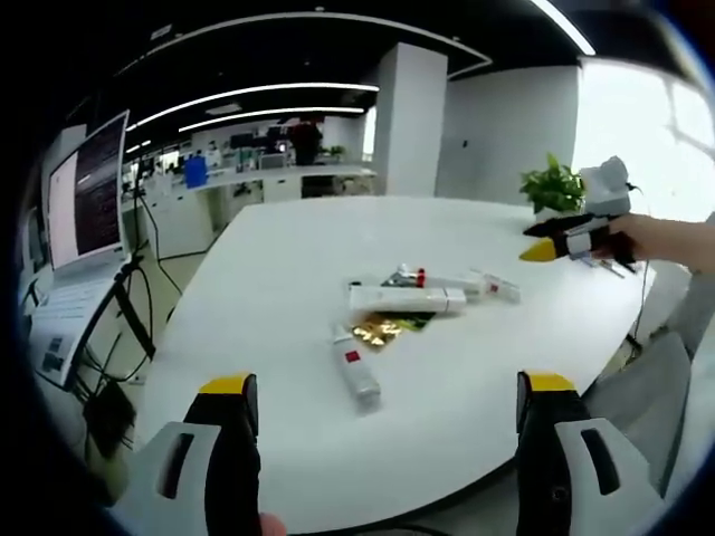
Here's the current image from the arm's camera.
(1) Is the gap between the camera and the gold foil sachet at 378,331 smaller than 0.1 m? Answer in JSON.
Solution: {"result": false}
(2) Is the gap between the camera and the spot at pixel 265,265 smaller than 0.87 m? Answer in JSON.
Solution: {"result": true}
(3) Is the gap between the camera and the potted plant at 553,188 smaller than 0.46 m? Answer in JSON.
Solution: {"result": false}
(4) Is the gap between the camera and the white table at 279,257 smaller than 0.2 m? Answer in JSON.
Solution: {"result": false}
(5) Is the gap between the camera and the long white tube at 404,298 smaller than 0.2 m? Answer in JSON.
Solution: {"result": false}
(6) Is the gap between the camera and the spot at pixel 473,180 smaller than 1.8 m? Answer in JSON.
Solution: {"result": false}
